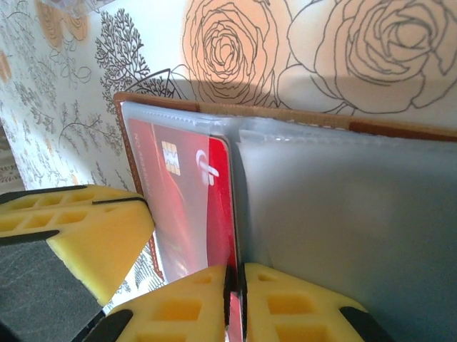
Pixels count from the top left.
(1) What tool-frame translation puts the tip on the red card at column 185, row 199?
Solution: 1.8 centimeters to the left; 1.7 centimeters up; 2.1 centimeters forward
